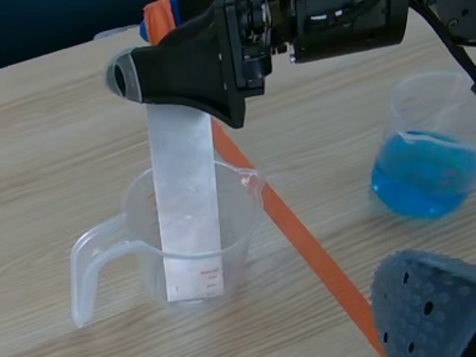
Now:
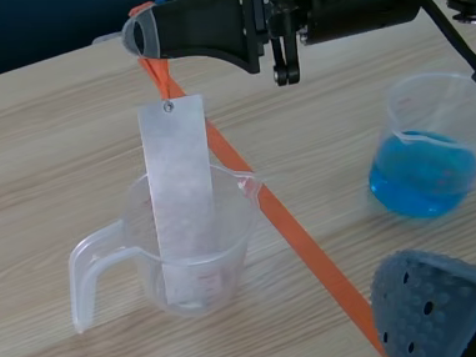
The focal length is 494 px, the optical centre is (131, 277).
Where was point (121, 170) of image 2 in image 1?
[123, 165]
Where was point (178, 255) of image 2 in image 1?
[180, 251]
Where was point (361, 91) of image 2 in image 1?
[365, 90]
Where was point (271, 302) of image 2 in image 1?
[272, 300]
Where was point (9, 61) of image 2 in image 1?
[12, 52]
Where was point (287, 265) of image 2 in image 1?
[288, 263]
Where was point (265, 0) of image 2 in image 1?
moved
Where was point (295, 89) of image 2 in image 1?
[298, 86]
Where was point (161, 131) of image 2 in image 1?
[164, 127]
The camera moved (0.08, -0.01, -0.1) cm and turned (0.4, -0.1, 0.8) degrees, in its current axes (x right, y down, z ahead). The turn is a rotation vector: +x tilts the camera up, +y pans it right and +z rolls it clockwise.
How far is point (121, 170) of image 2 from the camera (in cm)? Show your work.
In image 1: (123, 165)
Lens distortion: small
Without the rotation = (123, 165) rotated by (-0.4, 0.1, -0.8) degrees = (122, 169)
Parallax in x = 122 − 121 = 1 px, too small to triangulate
Estimated depth ≈ 48.3 cm
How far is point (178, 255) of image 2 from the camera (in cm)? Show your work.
In image 1: (180, 251)
Lens distortion: small
Without the rotation = (180, 251) rotated by (-0.4, 0.1, -0.8) degrees = (181, 254)
Parallax in x = 181 − 178 = 3 px, too small to triangulate
Estimated depth ≈ 36.5 cm
